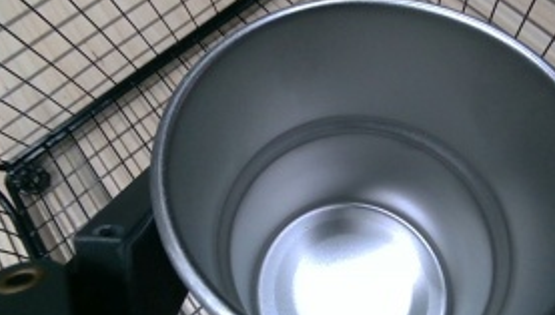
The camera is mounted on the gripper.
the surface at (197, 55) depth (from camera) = 0.231 m
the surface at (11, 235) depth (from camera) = 0.216 m
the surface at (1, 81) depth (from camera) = 0.254 m
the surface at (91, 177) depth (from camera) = 0.217 m
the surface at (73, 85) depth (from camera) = 0.242 m
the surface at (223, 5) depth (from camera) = 0.244 m
